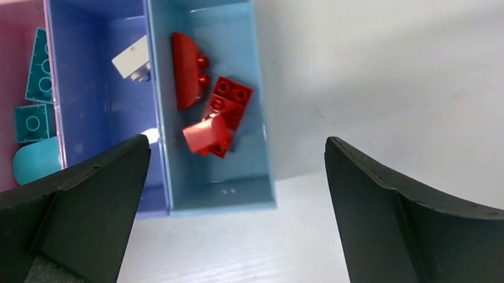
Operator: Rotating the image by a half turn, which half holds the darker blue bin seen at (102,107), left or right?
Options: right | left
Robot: right
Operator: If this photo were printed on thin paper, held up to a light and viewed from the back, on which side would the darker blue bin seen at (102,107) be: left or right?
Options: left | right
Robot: right
